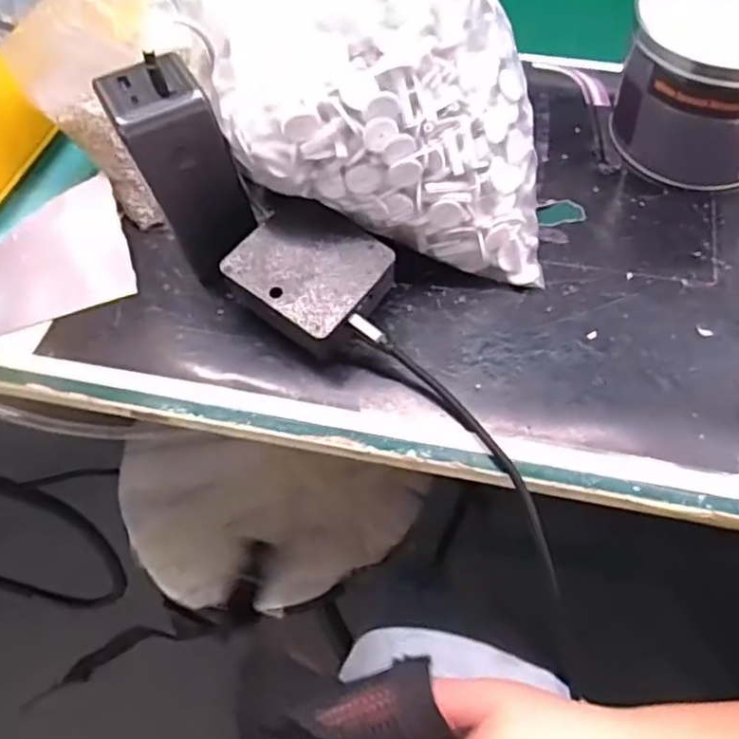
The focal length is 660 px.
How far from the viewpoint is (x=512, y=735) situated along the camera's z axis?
0.29m

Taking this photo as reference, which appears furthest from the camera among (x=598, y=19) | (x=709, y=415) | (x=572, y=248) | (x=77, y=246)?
(x=598, y=19)

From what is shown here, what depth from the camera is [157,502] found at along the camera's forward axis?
2.308 ft

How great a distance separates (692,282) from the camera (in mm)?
406

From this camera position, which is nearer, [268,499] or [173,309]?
[173,309]

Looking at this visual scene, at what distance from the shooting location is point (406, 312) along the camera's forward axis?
1.398 feet

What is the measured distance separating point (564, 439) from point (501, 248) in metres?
0.13

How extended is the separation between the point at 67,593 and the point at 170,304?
0.71 metres

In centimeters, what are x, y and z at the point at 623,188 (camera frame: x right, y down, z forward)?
(19.1, -13.5, 46.1)

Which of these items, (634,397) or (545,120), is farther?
(545,120)

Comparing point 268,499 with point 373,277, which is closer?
point 373,277

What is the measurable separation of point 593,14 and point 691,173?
225mm

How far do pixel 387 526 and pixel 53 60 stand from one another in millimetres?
463

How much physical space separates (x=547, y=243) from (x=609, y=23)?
0.885ft

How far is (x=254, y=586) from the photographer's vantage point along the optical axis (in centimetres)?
62.9

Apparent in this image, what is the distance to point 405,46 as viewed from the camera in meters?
0.34

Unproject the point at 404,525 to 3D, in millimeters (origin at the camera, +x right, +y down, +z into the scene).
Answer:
(41, 147, 655)

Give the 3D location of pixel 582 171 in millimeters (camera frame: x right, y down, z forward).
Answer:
(163, -150, 471)

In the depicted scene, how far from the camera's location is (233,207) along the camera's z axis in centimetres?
41.1

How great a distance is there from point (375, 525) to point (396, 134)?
1.352 feet

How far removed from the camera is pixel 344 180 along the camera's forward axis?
0.38 m

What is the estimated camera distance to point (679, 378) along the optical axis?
372mm

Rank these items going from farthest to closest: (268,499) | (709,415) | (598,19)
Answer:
(268,499)
(598,19)
(709,415)
